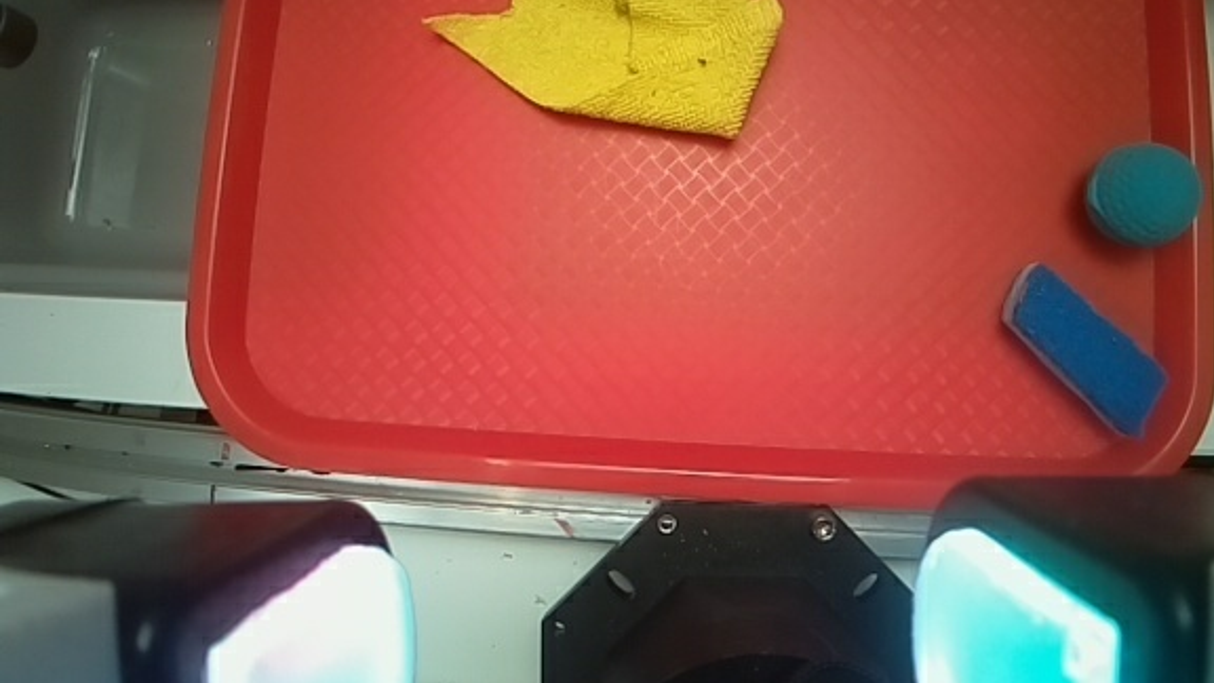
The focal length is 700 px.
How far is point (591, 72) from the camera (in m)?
0.284
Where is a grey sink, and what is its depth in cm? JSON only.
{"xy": [106, 114], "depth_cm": 30.4}
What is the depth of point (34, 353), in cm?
29.6
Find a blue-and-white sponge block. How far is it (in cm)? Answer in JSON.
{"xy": [1084, 350], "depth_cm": 25.9}
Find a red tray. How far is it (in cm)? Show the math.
Position in the image: (635, 412)
Edge pixels: (207, 143), (1208, 143)
Size in the image = 1208 - 207 = 1001 px
Actual size ≈ 41.1 cm
Depth = focal length × actual size / size in the image = 700 × 41.1 / 1001 = 28.7 cm
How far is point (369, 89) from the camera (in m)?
0.288
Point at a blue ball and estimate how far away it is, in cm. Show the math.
Position in the image: (1141, 192)
Edge pixels: (1086, 196), (1202, 196)
Size in the image = 1202 - 1086 = 116 px
Actual size ≈ 4.2 cm
Depth = focal length × actual size / size in the image = 700 × 4.2 / 116 = 25.3 cm
